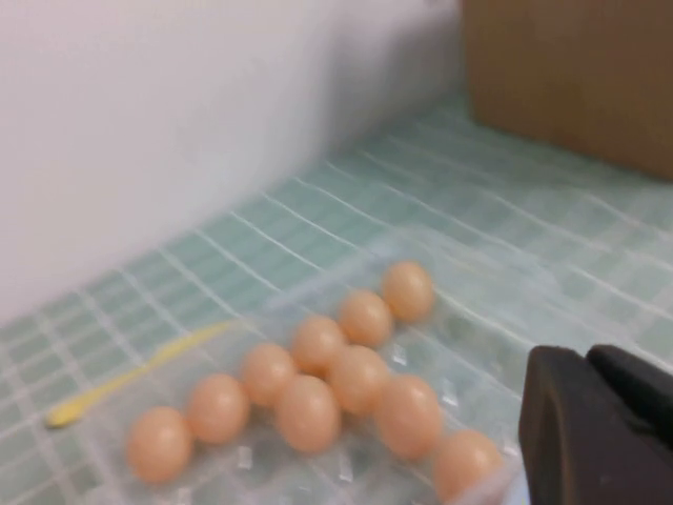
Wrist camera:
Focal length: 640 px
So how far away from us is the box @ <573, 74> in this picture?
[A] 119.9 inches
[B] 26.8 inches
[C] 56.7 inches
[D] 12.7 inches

B

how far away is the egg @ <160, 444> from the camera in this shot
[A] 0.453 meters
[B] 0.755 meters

A

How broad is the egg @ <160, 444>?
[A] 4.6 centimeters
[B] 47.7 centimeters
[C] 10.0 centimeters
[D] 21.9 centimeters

A

